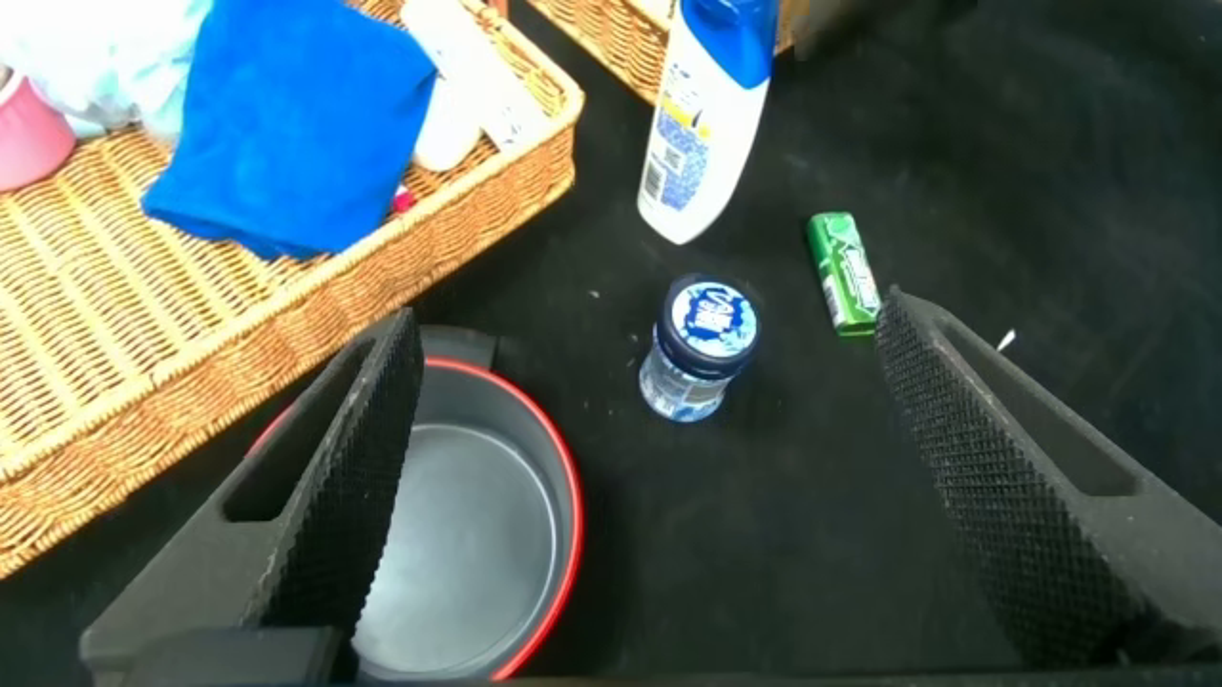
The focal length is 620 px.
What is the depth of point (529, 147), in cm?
35.1
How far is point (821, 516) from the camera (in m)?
0.330
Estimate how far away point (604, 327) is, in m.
0.369
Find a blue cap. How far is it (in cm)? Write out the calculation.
Position in the image: (707, 323)
Opposite edges: (693, 375), (723, 282)
Apparent size = √((723 − 693)² + (375 − 282)²) = 98 px
Actual size ≈ 4.7 cm
Depth = focal length × actual size ÷ apparent size = 620 × 4.7 ÷ 98 = 29.7 cm
